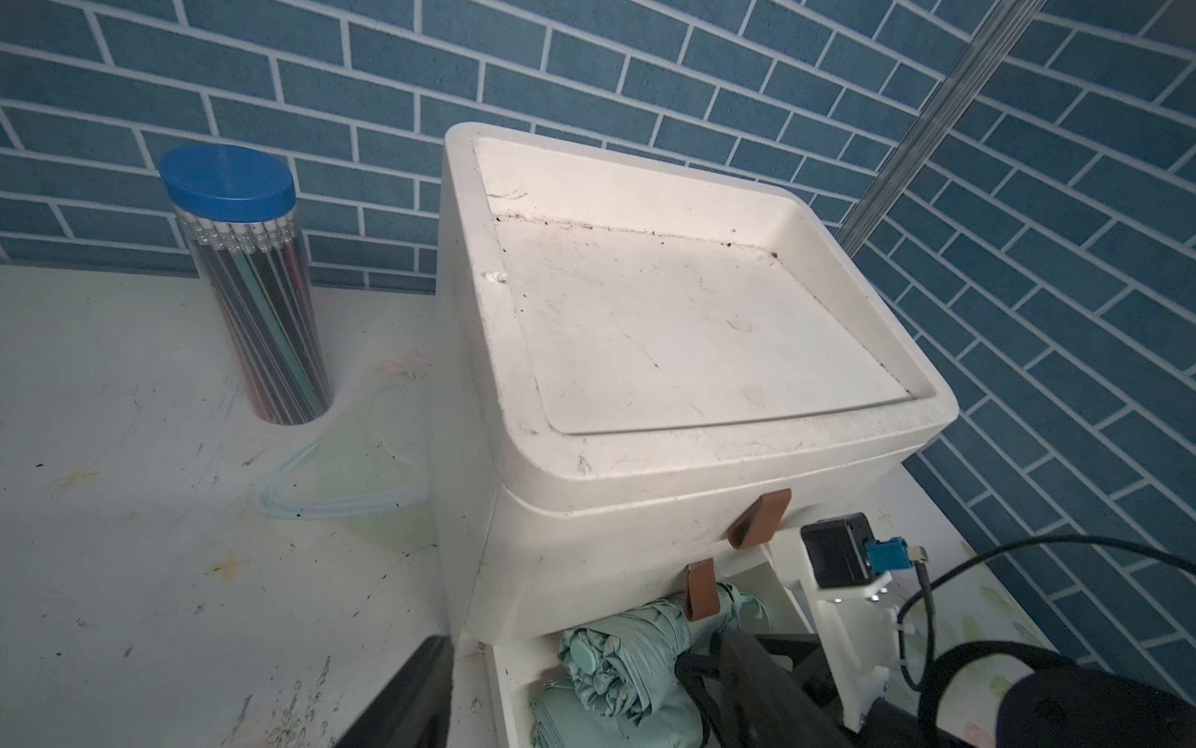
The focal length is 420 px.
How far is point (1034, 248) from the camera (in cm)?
52.9
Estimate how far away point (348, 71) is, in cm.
40.4
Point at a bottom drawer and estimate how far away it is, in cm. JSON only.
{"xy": [521, 663], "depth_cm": 31.2}
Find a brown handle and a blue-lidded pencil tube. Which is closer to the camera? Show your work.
Brown handle: pixel (757, 523), depth ≈ 21.1 cm
Blue-lidded pencil tube: pixel (230, 188), depth ≈ 25.8 cm
Depths: 21.1 < 25.8
Answer: brown handle
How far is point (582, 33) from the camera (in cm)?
43.2
